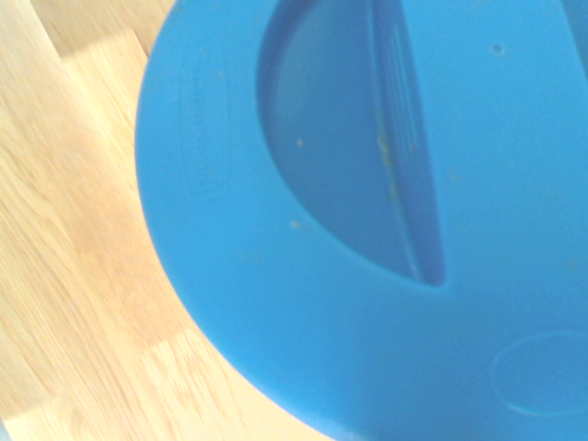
Give me the depth of the point at (86, 225). Use millimetres.
Answer:
I'd estimate 376 mm.
How far back from the lens is the point at (215, 362) (millimetres)?
Answer:
Somewhere near 383 mm.
Let me know the depth of the point at (51, 299). Use millimetres.
Answer:
378 mm from the camera.
